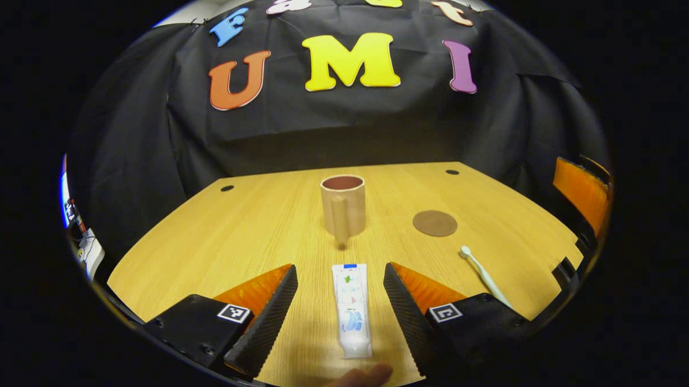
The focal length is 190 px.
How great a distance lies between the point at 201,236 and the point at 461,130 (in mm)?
895

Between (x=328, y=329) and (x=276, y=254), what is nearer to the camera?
(x=328, y=329)

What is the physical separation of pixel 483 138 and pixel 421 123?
0.967 ft

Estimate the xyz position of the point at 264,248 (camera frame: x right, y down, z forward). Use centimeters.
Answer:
(-13.5, 10.5, 27.9)

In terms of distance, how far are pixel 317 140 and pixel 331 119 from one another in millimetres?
94

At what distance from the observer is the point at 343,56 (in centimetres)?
47.0

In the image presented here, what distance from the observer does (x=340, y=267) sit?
225mm

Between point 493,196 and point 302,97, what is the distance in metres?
0.69

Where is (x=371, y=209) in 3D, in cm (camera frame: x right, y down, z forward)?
(5.7, 3.8, 39.1)

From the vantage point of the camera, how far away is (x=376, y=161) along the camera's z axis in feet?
2.11

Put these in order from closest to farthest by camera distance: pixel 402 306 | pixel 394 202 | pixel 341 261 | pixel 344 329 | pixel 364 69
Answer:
pixel 402 306 < pixel 344 329 < pixel 341 261 < pixel 394 202 < pixel 364 69

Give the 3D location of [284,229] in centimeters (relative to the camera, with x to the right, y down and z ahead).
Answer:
(-11.5, 7.8, 33.4)

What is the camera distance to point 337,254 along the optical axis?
0.878 ft

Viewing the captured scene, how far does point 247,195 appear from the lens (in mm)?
486

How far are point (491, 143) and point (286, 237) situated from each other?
83.6cm

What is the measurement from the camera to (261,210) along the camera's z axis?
406 mm

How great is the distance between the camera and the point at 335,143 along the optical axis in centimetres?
61.0

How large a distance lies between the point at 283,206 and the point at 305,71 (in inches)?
20.58

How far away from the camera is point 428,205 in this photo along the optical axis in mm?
388

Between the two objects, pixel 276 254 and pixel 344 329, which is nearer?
pixel 344 329

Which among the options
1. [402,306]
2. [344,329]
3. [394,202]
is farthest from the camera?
[394,202]

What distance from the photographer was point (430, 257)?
24.2 centimetres

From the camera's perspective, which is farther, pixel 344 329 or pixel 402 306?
pixel 344 329
